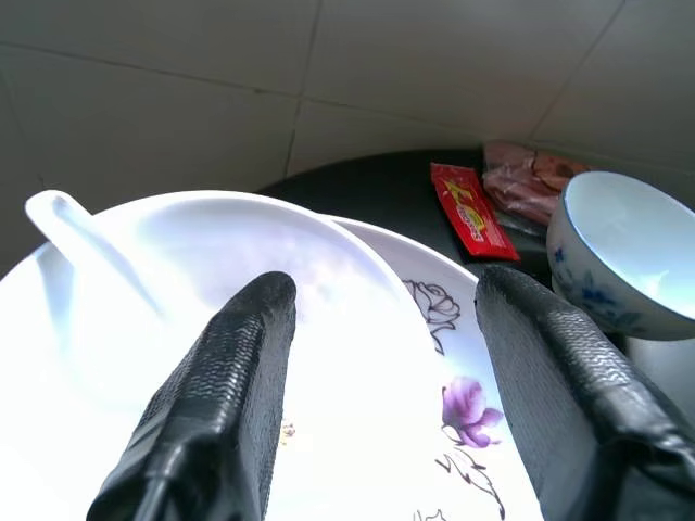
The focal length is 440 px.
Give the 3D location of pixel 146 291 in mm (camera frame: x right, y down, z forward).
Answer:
(-70, 12, 153)

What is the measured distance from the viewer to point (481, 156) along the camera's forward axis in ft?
1.15

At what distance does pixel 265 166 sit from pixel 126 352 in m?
0.24

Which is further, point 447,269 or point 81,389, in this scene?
point 447,269

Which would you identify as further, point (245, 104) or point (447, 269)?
point (245, 104)

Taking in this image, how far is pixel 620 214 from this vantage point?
10.65 inches

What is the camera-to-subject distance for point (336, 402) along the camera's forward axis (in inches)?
6.22

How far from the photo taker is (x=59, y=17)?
25.8 cm

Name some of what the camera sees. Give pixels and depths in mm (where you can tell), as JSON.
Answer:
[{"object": "small blue-and-white bowl", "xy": [630, 254], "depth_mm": 258}, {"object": "flowered white plate", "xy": [457, 358], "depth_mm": 193}, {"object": "white bowl", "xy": [235, 288]}, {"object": "white ceramic spoon", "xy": [81, 243], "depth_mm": 138}]

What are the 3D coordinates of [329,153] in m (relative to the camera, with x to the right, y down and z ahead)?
(-0.014, -0.082, 0.352)

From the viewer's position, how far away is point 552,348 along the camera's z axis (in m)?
0.07

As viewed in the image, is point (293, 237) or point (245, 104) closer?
point (293, 237)

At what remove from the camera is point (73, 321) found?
13.8 centimetres

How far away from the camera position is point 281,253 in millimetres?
177

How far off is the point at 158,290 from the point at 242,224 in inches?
1.57

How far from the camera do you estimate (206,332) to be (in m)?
0.07

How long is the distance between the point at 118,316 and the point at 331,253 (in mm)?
79

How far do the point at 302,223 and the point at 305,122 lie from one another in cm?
17.5
